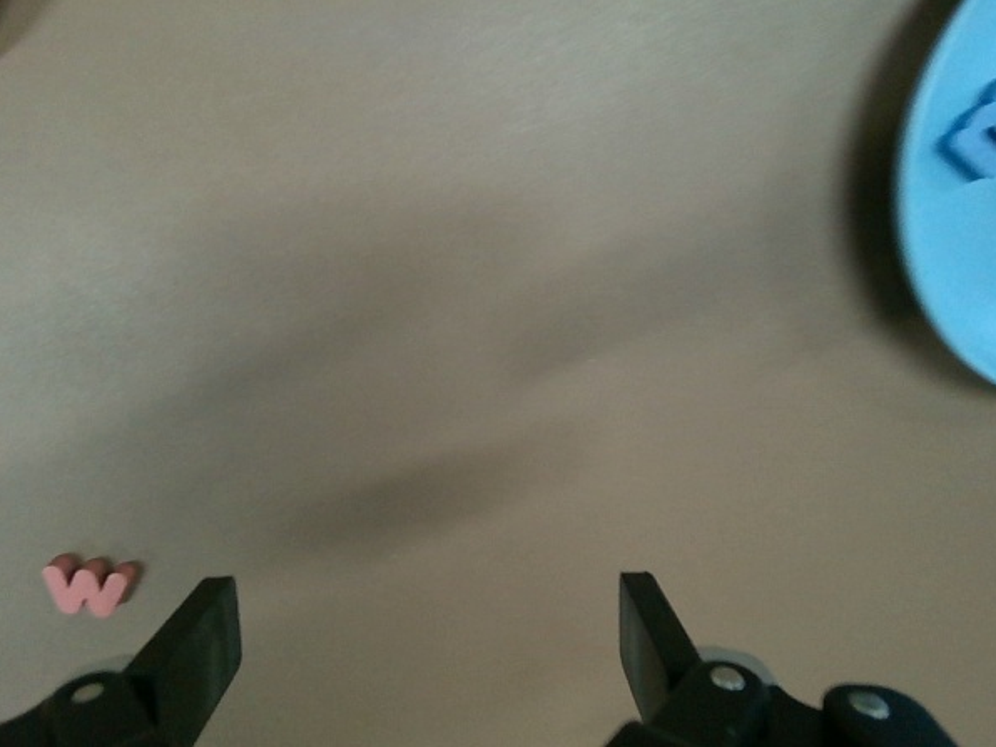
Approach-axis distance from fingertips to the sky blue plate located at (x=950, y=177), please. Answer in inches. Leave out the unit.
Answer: 3.7
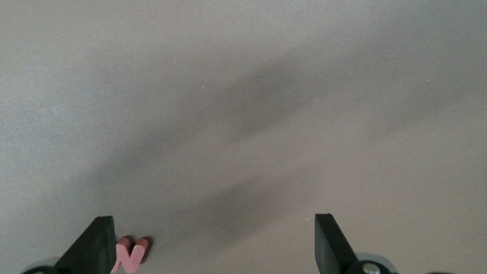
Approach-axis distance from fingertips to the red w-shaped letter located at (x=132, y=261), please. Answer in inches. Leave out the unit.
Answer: 2.8
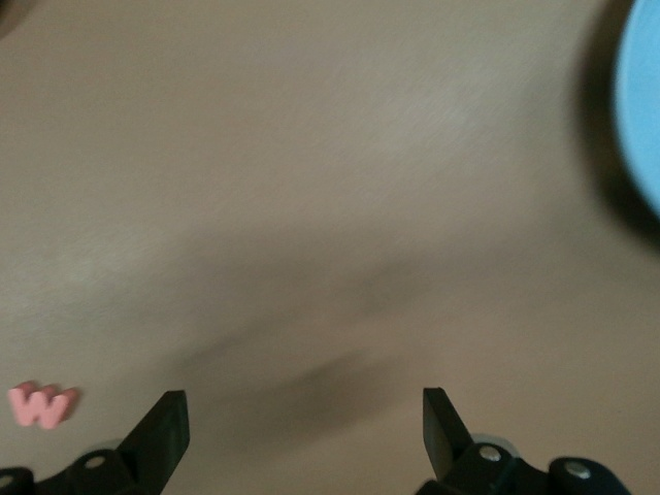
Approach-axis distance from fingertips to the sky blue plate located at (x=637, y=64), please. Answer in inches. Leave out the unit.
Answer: 2.2
